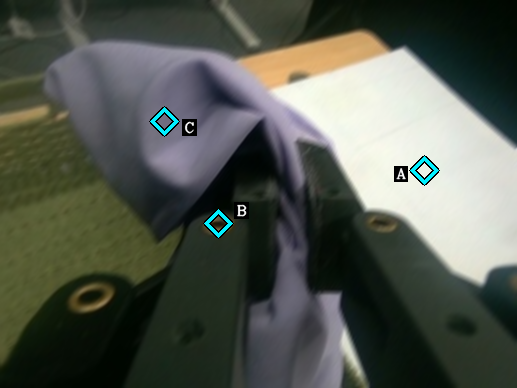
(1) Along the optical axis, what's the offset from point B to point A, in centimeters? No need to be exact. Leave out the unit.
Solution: 43
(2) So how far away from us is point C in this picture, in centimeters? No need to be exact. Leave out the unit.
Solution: 10
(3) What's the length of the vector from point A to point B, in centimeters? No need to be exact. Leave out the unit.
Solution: 50
